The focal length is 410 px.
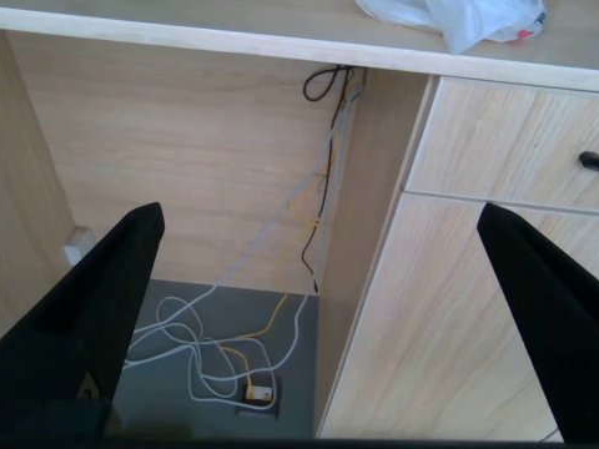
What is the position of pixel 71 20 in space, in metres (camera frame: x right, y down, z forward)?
(-0.190, -0.170, 0.338)

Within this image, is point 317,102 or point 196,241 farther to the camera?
point 196,241

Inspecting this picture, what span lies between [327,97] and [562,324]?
32.48 inches

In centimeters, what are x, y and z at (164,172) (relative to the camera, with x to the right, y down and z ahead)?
(-33.9, -12.9, 102.0)

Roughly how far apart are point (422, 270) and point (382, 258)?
0.181 ft

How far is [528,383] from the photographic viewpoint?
0.68 metres

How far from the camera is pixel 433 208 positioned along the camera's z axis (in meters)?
0.45

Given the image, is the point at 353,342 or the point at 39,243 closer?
the point at 353,342

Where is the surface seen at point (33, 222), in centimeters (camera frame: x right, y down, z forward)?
(-65.0, -0.5, 98.3)

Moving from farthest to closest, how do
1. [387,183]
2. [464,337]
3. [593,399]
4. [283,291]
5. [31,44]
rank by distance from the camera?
[283,291] > [31,44] > [464,337] > [387,183] > [593,399]

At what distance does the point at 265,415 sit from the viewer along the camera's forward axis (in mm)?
1034

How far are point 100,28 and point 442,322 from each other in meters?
0.54

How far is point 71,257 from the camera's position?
3.725 ft

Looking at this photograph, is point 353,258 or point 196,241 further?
point 196,241

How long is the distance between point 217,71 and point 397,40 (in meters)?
0.57

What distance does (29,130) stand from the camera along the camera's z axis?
2.997 feet

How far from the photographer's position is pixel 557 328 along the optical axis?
0.09m

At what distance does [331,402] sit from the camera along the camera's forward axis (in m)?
0.77

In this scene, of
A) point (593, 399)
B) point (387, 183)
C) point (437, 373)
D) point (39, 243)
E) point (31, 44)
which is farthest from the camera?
point (39, 243)

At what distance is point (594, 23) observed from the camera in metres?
0.47

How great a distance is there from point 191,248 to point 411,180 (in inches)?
34.92

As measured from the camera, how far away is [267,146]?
95.0 centimetres

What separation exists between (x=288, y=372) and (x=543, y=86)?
943 mm
